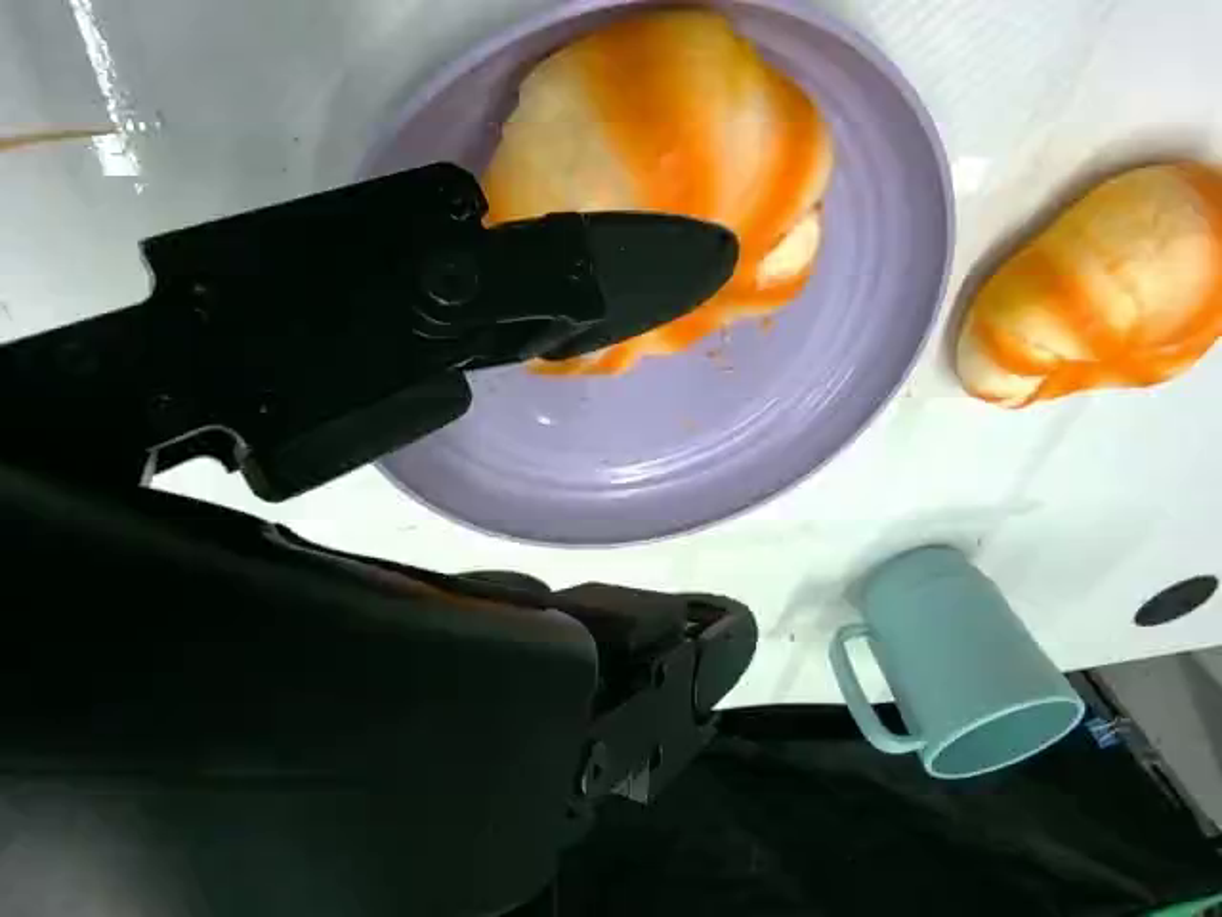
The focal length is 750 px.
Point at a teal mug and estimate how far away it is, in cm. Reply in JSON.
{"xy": [986, 702], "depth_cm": 32.8}
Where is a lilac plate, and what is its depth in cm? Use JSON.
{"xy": [659, 449], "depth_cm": 29.0}
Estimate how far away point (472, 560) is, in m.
0.33
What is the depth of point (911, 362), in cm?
25.9
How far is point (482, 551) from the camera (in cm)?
32.3
